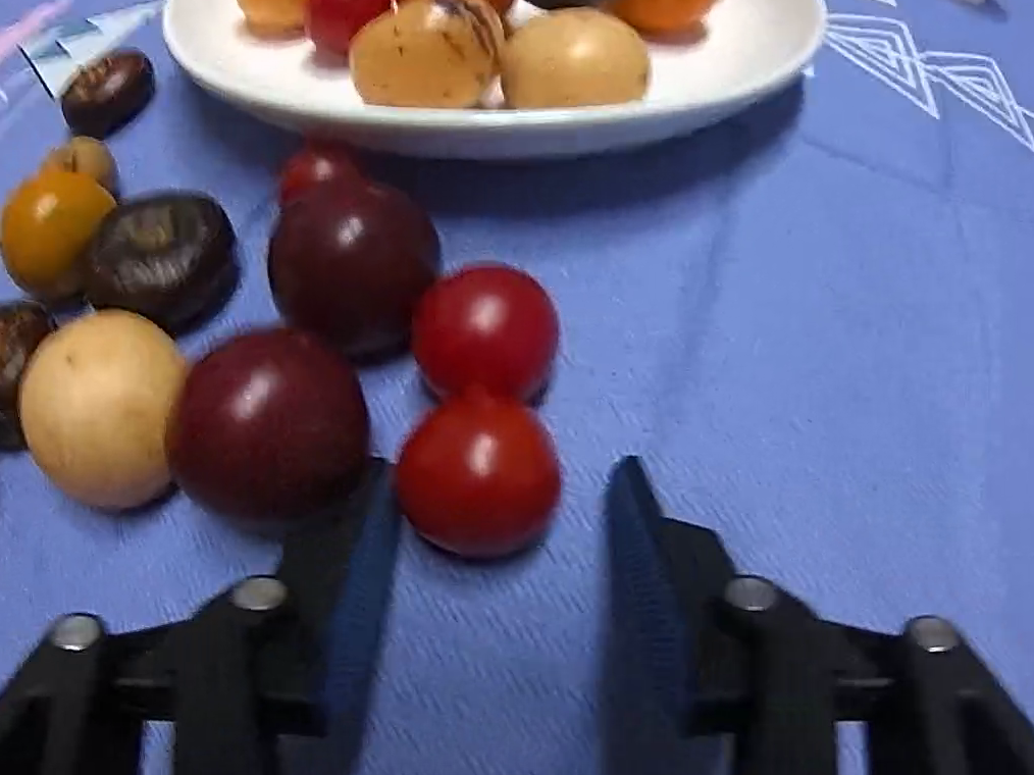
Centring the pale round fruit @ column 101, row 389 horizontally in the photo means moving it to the right.
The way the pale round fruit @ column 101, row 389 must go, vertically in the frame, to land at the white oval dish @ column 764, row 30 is up.
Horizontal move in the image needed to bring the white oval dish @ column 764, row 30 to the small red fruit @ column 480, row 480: left.
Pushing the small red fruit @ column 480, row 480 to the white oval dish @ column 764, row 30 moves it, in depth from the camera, farther
